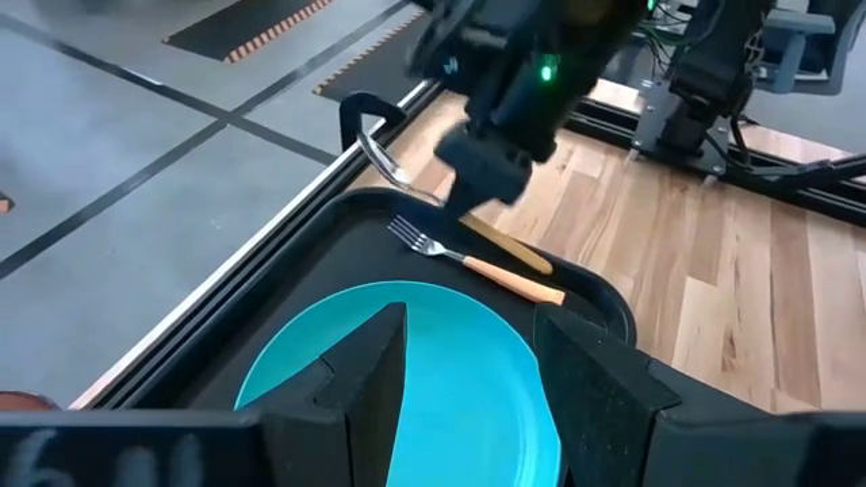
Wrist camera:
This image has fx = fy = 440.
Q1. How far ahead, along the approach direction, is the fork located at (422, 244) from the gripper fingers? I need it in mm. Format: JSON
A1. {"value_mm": 370}

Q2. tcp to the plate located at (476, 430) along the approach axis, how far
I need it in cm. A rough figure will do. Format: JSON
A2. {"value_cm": 20}

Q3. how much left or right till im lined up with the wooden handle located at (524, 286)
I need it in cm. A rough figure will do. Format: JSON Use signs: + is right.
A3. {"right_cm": 8}

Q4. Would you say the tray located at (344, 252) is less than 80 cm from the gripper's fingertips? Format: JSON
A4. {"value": true}

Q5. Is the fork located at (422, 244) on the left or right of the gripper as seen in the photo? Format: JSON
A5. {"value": "left"}

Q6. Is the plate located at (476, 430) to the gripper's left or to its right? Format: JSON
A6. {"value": "right"}

